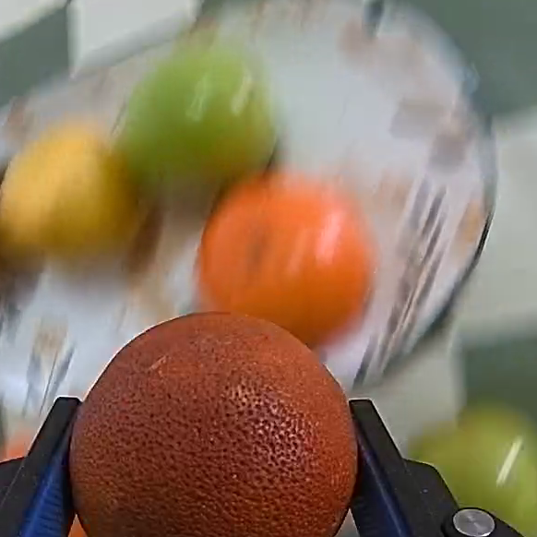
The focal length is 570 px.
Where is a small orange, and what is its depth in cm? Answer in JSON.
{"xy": [285, 256], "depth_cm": 17.0}
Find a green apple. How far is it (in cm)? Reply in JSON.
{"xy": [490, 456], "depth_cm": 15.4}
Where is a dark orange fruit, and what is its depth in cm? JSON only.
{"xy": [213, 439], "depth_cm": 8.4}
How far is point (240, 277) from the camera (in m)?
0.178
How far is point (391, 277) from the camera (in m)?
0.198
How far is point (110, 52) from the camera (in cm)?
28.1
